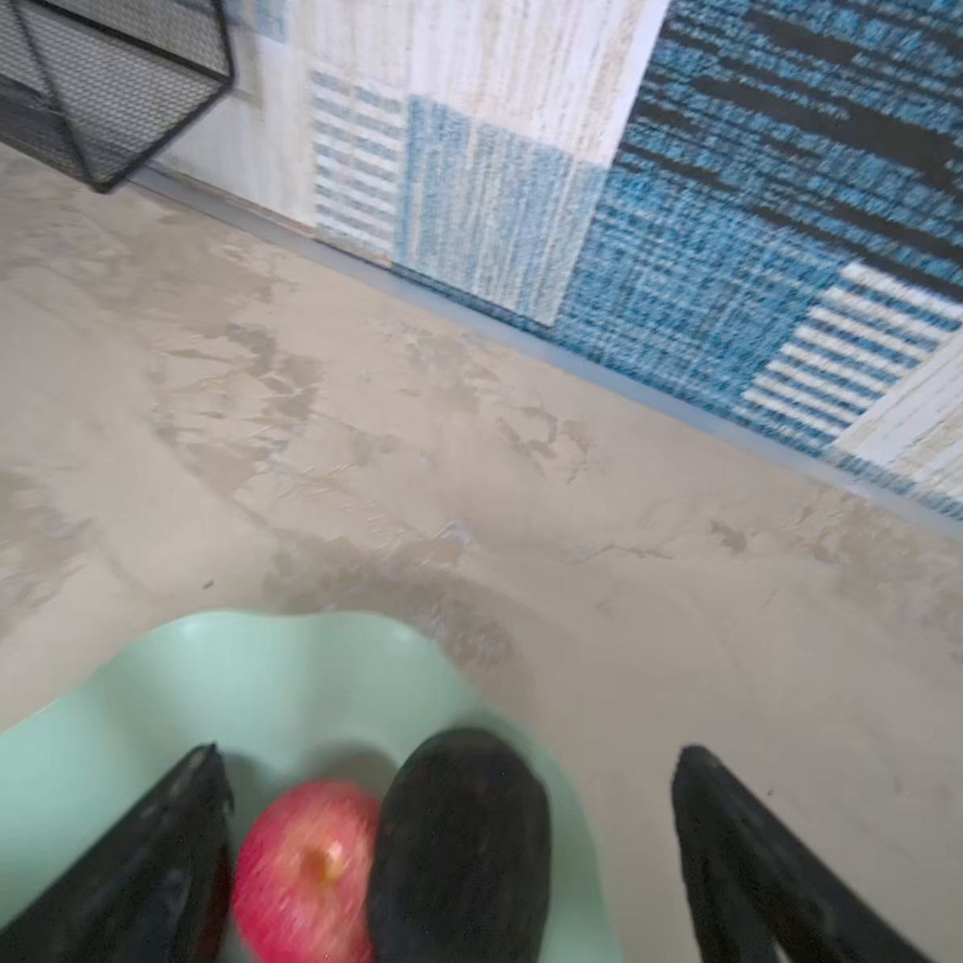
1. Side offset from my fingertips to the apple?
0.04 m left
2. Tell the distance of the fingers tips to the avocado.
0.08 m
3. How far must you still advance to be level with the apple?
0.04 m
